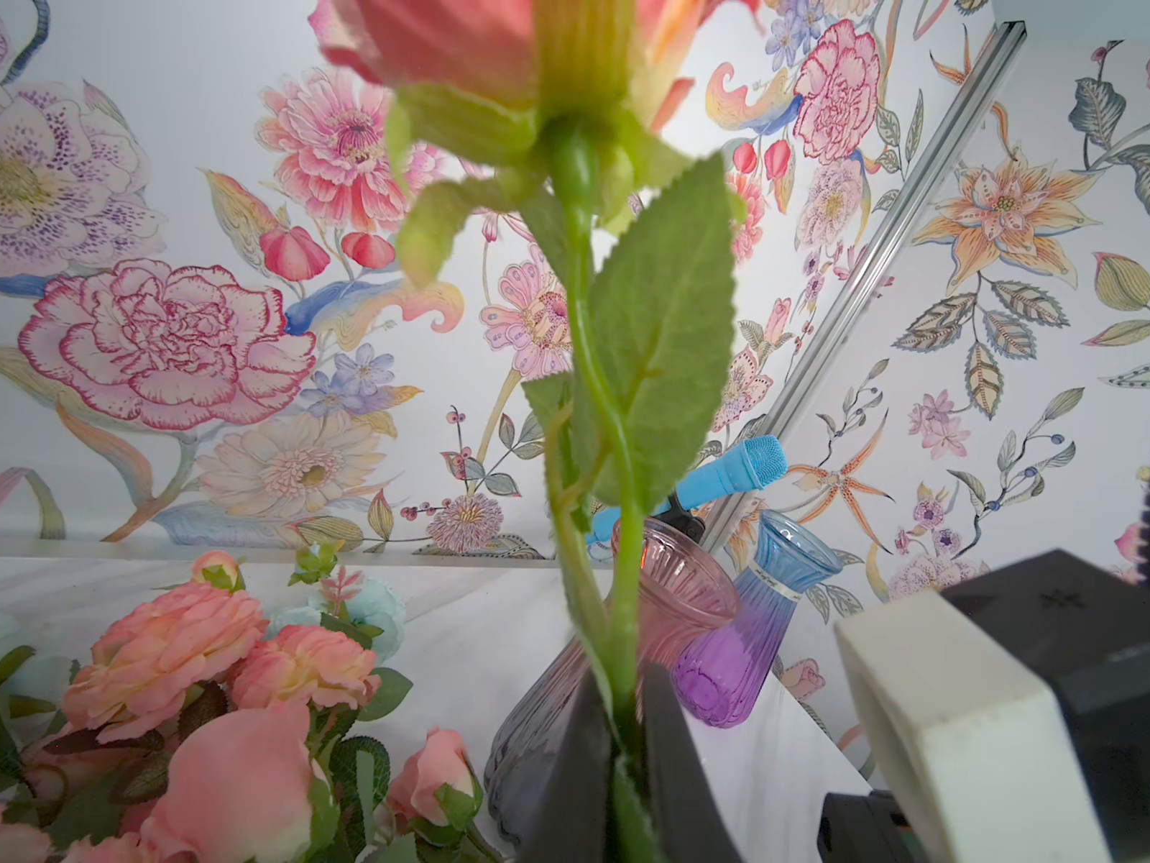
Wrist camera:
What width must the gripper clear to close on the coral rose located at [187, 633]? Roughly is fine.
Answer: Something like 0.04m.
